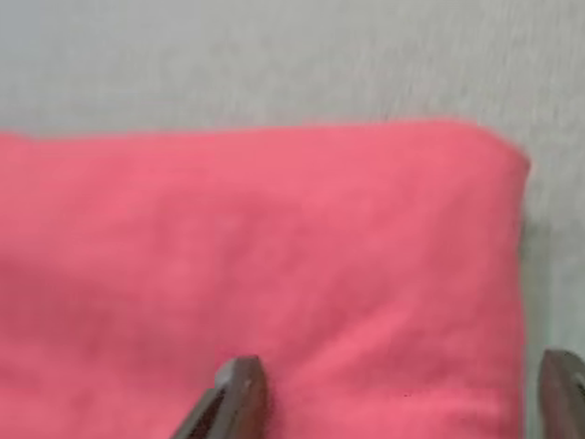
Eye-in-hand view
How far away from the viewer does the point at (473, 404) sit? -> It's about 9.2 centimeters away.
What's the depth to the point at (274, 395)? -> The camera is 10.4 centimeters from the point at (274, 395).
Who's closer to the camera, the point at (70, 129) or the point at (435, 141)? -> The point at (435, 141) is nearer.
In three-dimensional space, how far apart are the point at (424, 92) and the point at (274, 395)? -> approx 10.8 centimeters
